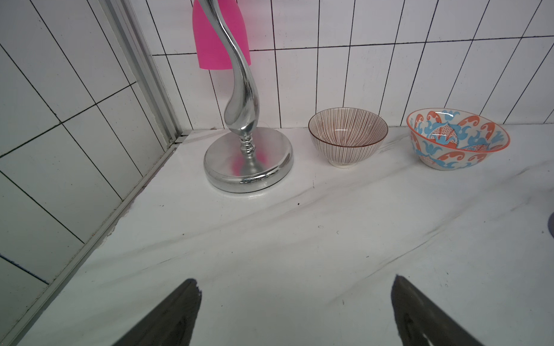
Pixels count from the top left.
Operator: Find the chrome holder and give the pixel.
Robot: (248,159)
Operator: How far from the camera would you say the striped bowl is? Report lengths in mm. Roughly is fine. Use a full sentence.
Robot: The z-distance from the camera to the striped bowl is 332 millimeters.
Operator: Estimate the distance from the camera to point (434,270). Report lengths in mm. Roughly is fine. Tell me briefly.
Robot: Point (434,270) sits 190 millimeters from the camera.
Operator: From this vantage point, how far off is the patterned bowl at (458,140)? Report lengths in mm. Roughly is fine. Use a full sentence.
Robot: From the look of it, the patterned bowl at (458,140) is 308 millimeters from the camera.
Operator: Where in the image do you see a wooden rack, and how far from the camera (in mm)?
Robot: I can't tell, because I don't see any wooden rack.
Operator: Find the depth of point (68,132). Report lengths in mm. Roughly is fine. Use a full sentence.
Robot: From the viewpoint of this photo, point (68,132) is 306 millimeters away.
